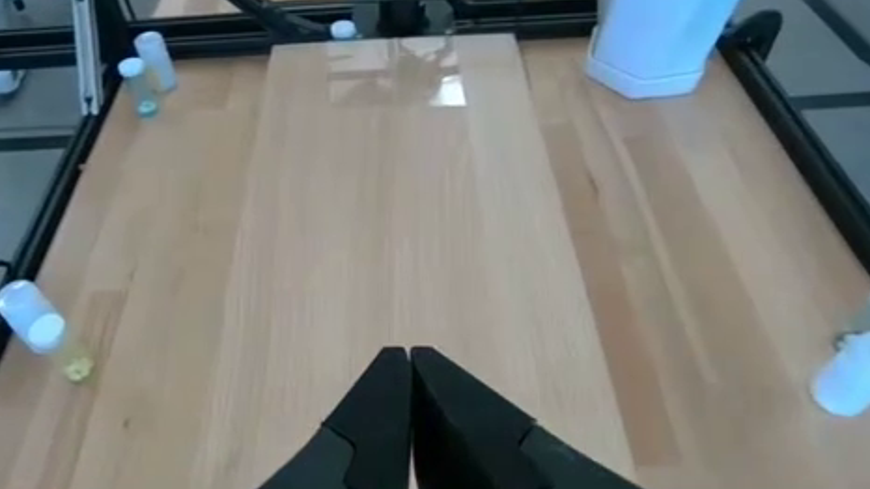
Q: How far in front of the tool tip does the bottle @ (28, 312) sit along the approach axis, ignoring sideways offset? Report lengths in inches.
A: Approx. 12.6 in.
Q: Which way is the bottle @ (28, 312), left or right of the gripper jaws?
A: Left.
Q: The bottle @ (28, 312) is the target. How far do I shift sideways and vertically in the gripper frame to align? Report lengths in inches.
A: Left by 10.1 in, then down by 5.2 in.
